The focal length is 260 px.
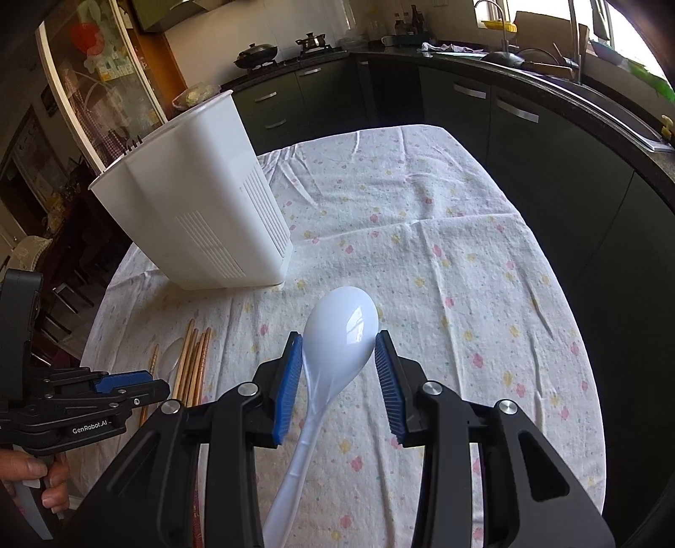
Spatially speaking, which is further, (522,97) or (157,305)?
(522,97)

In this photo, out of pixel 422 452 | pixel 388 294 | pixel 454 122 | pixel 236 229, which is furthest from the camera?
pixel 454 122

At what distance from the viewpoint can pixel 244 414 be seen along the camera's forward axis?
6.6cm

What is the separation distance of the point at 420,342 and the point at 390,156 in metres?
0.265

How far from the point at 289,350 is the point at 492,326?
0.141 m

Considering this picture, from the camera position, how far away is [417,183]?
27.1cm

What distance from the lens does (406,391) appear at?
2.99 inches

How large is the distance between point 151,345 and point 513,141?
76.0cm

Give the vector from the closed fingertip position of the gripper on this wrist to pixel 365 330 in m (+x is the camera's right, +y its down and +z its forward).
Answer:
(0.015, -0.010, 0.001)

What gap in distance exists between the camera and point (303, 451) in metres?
0.101

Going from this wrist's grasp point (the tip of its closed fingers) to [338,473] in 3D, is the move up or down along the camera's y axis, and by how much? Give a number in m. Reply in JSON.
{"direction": "down", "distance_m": 0.082}

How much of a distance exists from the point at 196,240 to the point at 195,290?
9.2 cm

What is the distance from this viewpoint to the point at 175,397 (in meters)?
0.175

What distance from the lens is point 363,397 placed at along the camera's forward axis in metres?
0.154

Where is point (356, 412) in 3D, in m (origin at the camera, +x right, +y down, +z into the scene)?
(0.014, 0.085, 0.149)

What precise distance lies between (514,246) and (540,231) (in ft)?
1.417

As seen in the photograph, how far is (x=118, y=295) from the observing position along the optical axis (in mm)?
296

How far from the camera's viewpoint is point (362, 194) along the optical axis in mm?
279

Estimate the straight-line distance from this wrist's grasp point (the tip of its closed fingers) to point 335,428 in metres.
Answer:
0.061

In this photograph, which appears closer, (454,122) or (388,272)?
(388,272)

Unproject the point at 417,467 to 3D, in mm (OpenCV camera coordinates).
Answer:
(48, 111, 118)

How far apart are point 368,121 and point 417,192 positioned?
1.744 metres

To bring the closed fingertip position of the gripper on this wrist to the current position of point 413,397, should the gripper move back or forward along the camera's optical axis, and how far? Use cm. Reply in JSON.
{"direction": "back", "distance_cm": 5.6}

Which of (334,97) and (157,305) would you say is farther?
(334,97)

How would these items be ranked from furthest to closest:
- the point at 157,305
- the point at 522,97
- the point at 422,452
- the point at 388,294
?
the point at 522,97, the point at 157,305, the point at 388,294, the point at 422,452

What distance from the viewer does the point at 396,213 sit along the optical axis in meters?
0.247

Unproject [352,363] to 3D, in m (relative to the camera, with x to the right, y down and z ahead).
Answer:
(0.008, 0.042, 0.122)
